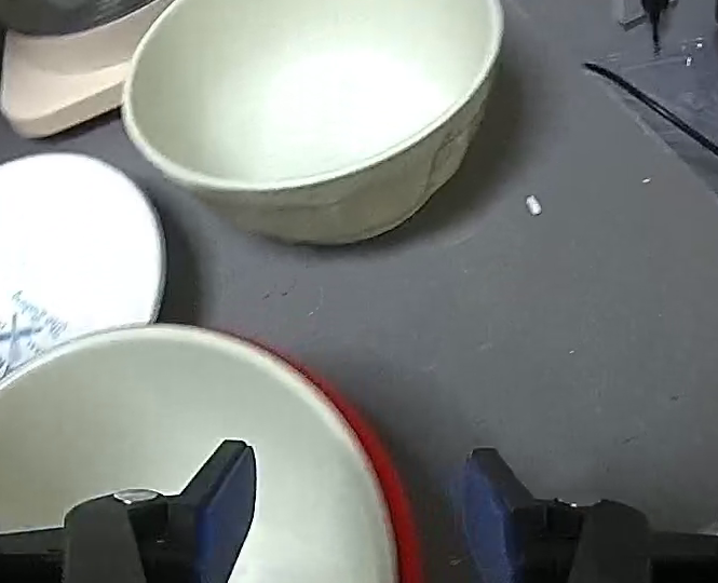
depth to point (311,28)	0.349 m
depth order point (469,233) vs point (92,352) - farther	point (469,233)
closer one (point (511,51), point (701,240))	point (701,240)
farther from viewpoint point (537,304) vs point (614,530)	point (537,304)
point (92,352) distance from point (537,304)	0.164 m
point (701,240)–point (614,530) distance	0.236 m
